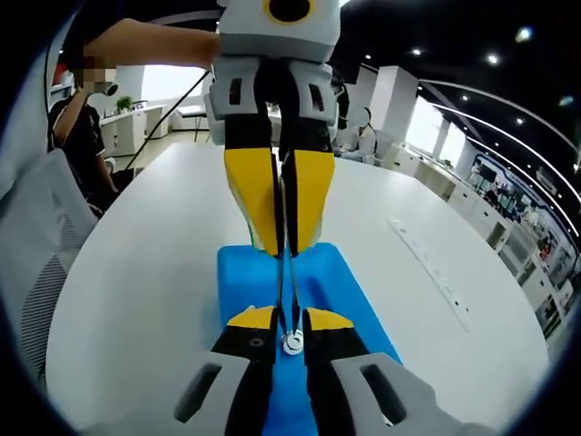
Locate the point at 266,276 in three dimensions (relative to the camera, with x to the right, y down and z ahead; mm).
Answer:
(-27, 58, 199)

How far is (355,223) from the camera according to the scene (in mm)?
353

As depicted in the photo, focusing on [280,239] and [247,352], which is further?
[280,239]

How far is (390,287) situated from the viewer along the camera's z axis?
9.25 inches

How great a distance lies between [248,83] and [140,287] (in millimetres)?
220

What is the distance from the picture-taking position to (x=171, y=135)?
3.33 meters

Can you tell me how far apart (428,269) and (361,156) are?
6.798 ft

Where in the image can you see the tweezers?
[280,290]

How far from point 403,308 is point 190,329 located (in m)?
0.25

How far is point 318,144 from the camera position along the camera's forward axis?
3.50 inches

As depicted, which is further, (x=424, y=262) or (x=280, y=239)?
(x=424, y=262)

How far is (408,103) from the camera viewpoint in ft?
9.97

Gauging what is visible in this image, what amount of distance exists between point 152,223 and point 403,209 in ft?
1.89

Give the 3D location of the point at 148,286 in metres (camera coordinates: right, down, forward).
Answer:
(-0.159, 0.071, 0.160)

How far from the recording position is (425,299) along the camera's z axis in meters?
0.22

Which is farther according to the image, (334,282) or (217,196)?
(217,196)

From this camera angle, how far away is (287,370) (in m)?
0.13

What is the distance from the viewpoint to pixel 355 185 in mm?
526
